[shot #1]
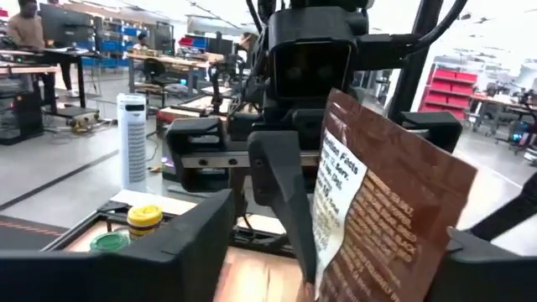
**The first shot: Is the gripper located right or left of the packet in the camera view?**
left

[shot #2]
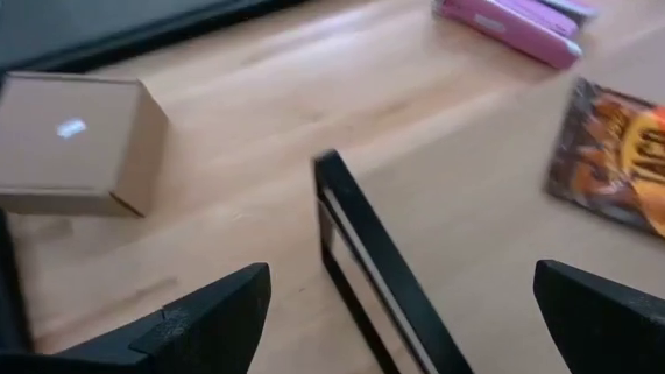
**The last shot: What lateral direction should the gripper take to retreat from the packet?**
left

